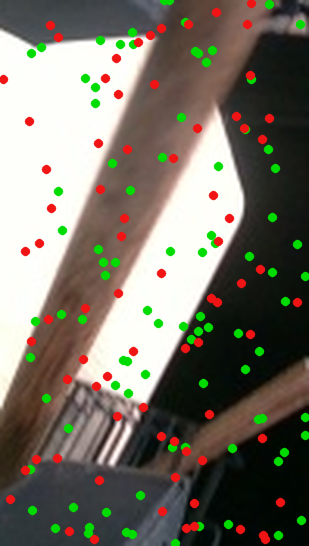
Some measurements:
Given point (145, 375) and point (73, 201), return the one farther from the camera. It would be point (145, 375).
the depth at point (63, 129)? 47.3 cm from the camera.
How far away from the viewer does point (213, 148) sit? Roughly 68.0 cm from the viewpoint.
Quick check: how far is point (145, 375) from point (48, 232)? It comes to 24.0 cm.
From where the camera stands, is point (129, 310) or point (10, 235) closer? That's point (10, 235).
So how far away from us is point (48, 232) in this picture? Estimated at 48.9 cm.
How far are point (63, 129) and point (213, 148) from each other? Straight line: 24.3 cm.
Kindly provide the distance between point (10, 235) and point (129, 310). About 18.7 cm.
